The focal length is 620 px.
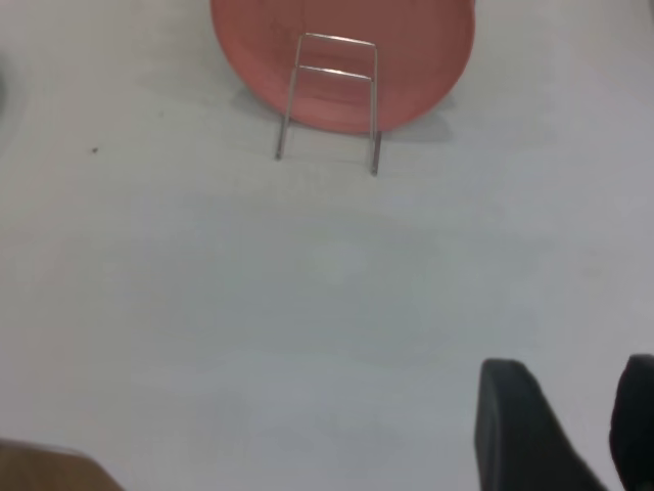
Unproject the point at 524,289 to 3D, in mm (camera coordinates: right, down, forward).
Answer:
(157, 30, 483)

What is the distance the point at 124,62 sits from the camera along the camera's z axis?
58.4 cm

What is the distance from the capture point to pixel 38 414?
0.416m

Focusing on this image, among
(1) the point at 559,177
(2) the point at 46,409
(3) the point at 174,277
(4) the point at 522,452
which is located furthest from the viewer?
(1) the point at 559,177

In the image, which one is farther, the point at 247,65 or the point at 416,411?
the point at 247,65

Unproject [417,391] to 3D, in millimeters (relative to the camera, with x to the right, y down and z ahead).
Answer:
(67, 99, 437)

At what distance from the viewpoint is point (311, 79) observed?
539mm

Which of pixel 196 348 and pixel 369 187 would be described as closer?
pixel 196 348

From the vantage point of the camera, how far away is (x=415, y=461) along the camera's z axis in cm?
41.3

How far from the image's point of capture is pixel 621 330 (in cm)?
47.0

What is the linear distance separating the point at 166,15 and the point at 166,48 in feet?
0.151

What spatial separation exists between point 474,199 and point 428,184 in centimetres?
4.0

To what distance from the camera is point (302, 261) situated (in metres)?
0.486

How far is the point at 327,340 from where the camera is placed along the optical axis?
17.84 inches

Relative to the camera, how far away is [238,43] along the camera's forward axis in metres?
0.514

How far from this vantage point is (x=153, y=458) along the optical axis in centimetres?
40.5

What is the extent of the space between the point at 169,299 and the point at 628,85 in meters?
0.475

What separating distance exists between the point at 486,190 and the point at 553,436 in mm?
455

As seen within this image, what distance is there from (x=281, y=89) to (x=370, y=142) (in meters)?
0.090

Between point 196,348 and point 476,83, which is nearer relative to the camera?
point 196,348

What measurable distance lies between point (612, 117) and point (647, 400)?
0.533m

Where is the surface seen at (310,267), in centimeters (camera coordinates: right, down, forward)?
(-0.9, 1.3, 48.3)

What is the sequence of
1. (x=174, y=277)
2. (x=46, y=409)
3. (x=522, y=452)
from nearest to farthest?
1. (x=522, y=452)
2. (x=46, y=409)
3. (x=174, y=277)
